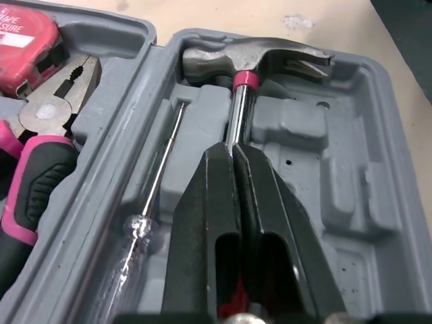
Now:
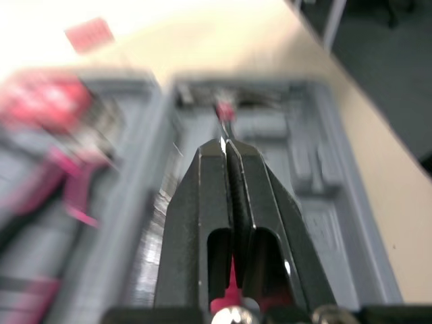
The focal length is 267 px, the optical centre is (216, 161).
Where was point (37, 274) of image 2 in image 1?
out of view
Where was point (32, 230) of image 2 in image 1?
out of view
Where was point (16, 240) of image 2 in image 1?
out of view
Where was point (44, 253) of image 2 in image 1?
out of view
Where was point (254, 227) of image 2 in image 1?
on the gripper
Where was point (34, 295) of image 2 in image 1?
out of view
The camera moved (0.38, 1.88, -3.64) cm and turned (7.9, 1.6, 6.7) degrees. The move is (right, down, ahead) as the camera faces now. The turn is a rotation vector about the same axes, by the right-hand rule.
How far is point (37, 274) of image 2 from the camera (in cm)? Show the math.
In image 1: out of view, so can't triangulate
Depth: about 12.2 cm
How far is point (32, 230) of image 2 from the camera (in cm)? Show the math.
In image 1: out of view, so can't triangulate
Depth: about 13.8 cm
